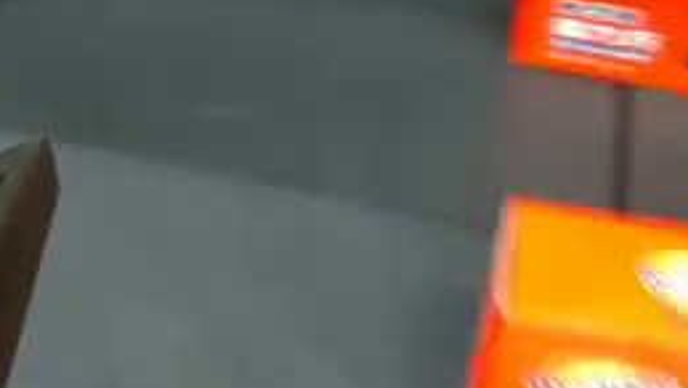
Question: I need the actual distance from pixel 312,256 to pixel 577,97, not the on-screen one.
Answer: 15.8 centimeters

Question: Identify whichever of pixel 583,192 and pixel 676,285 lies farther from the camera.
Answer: pixel 583,192

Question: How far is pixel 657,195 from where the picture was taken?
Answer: 37.7 centimeters

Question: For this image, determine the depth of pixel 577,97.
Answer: 41.5 centimeters

